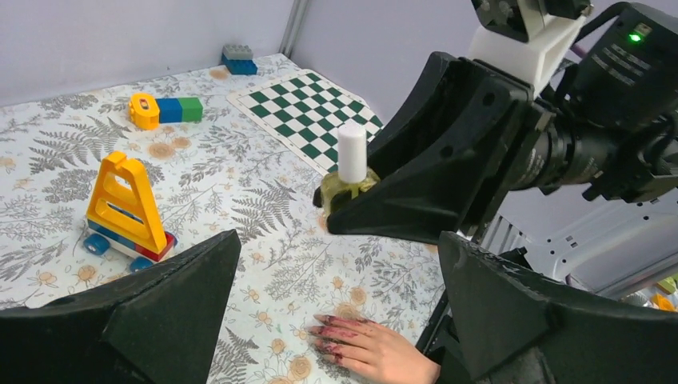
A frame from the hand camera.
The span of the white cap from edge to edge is 0.6 inches.
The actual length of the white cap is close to 1.4 inches.
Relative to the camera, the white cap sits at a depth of 7.0 inches.
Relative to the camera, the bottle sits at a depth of 7.6 inches.
